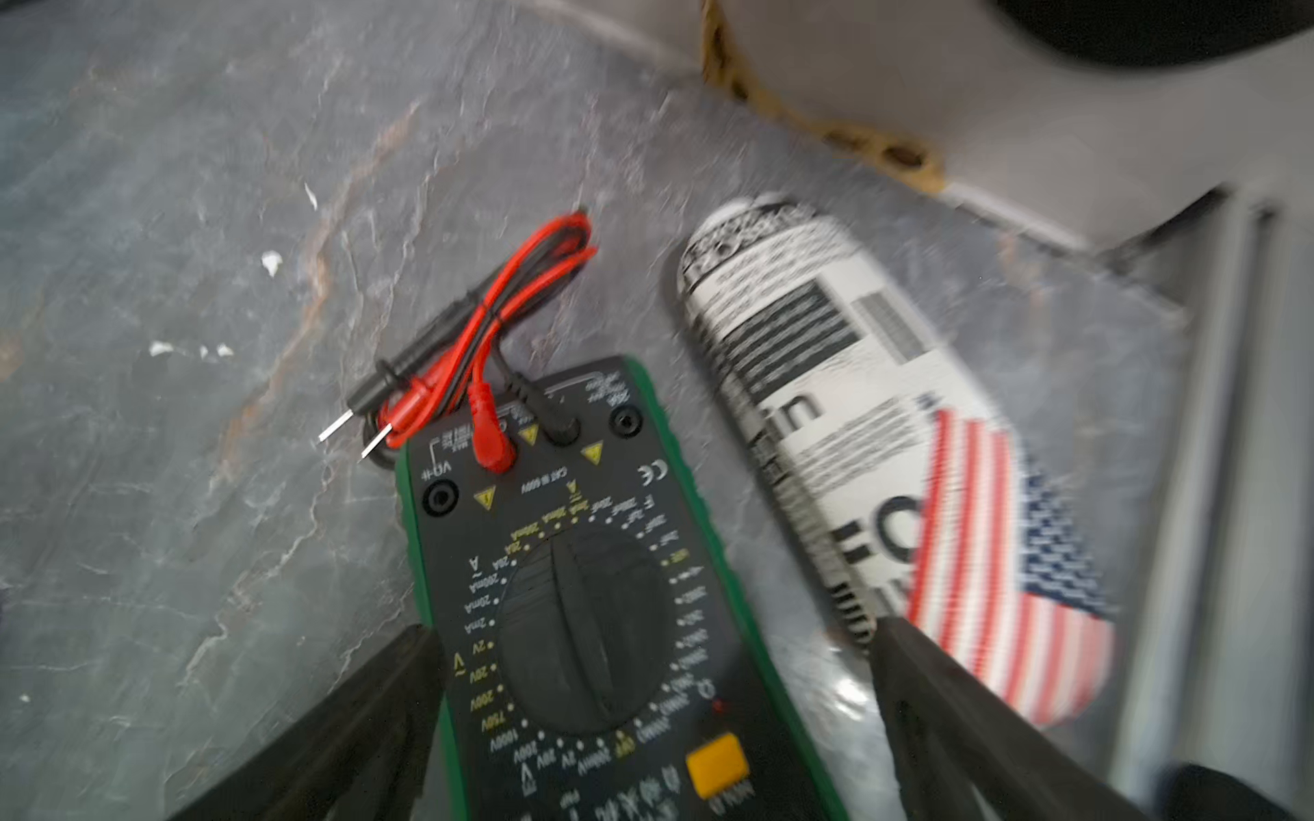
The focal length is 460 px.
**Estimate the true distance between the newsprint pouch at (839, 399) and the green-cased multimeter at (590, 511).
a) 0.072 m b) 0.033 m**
a) 0.072 m

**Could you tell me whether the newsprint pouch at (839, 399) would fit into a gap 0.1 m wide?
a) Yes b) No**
a) Yes

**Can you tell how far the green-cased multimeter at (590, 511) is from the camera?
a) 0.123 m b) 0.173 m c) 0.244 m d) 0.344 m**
a) 0.123 m

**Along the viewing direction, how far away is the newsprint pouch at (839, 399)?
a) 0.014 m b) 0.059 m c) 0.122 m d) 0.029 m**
c) 0.122 m

